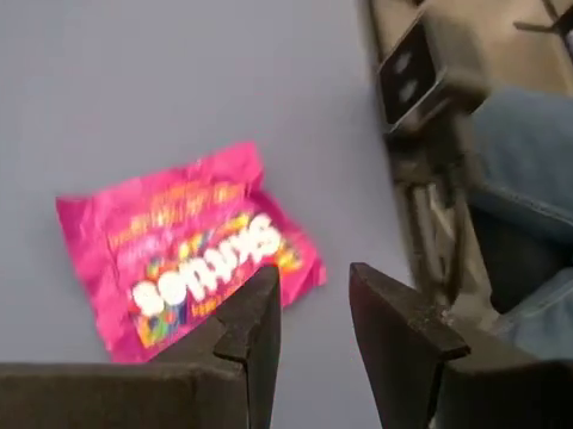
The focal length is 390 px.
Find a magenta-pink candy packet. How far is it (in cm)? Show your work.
Location: (176, 232)
Edges: (85, 286), (282, 211)
Apparent span = √((282 - 85)² + (286 - 211)²) = 211 px
True span ≈ 8.2 cm
Distance from the camera = focal length × true span / apparent span = 390 × 8.2 / 211 = 15.2 cm
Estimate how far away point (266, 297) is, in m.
0.08
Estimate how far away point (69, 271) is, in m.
0.15
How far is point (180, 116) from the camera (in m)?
0.19
